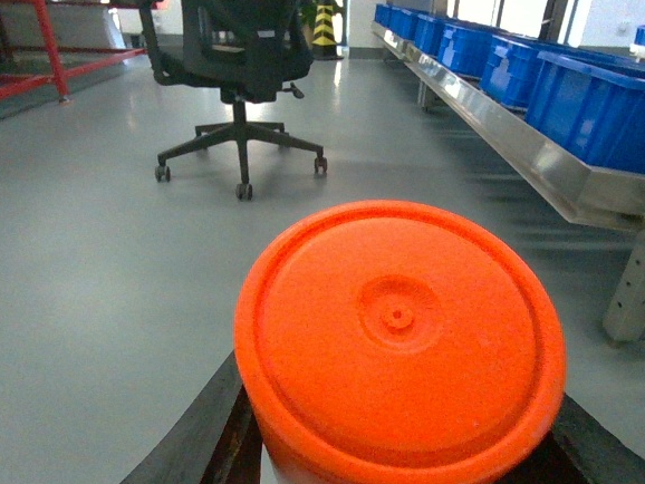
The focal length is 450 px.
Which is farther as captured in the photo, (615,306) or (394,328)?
(615,306)

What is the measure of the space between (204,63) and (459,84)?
2.729 ft

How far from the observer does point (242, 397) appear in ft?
0.235

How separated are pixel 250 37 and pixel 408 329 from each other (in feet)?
4.838

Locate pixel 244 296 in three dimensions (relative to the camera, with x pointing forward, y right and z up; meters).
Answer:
(0.067, -0.011, -0.008)

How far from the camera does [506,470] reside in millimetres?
58

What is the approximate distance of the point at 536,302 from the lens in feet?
0.216

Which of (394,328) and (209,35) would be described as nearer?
(394,328)

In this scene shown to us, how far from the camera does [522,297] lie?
2.60 inches

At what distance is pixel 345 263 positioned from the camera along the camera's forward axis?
68mm

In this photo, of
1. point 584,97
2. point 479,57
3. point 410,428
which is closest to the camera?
point 410,428

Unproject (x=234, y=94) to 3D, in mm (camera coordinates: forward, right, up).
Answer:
(1704, -330, 558)

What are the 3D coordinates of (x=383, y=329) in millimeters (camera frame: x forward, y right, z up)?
(64, 9, -13)

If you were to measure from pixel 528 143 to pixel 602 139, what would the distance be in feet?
0.657

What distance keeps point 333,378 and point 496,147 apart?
123.0cm

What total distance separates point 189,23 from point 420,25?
1309mm

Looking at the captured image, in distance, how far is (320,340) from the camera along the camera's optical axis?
63 mm

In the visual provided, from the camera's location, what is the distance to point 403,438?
0.059 meters

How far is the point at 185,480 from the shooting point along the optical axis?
60 mm

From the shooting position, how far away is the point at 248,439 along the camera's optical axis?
0.244 feet

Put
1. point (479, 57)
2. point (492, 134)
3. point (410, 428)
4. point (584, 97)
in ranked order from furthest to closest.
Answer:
1. point (479, 57)
2. point (492, 134)
3. point (584, 97)
4. point (410, 428)

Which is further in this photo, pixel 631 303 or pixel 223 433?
pixel 631 303
